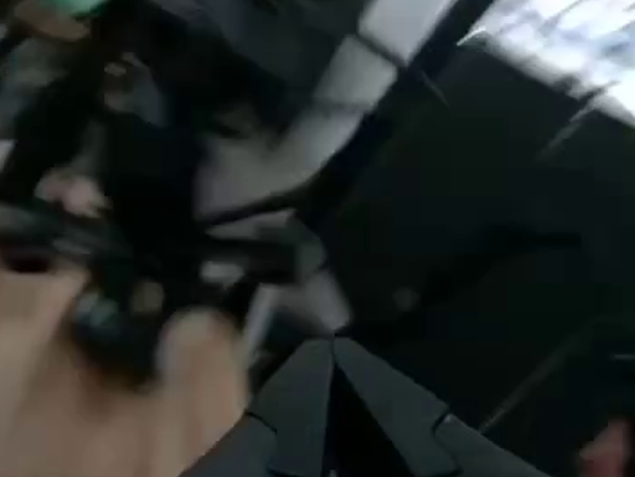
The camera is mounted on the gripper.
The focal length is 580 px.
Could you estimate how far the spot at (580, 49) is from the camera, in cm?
335.2 cm
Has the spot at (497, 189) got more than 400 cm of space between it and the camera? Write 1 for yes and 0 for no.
0
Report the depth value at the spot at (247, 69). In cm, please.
33.9 cm
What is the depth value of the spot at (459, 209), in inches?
108.8 in
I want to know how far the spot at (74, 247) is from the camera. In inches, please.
13.2 in
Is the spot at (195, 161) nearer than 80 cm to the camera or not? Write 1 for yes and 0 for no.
1
